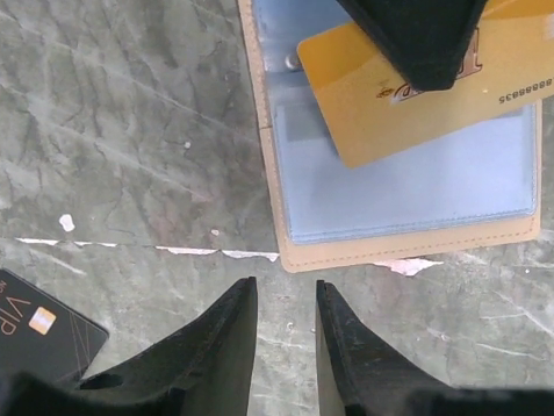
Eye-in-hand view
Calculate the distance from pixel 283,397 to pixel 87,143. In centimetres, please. About 13.7 centimetres.
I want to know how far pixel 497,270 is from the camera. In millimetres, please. About 202 millimetres.
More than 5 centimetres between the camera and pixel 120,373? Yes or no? Yes.
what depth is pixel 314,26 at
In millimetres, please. About 178 millimetres.
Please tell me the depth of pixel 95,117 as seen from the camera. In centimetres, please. About 19.9 centimetres.
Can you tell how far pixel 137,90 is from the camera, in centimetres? About 19.5 centimetres.
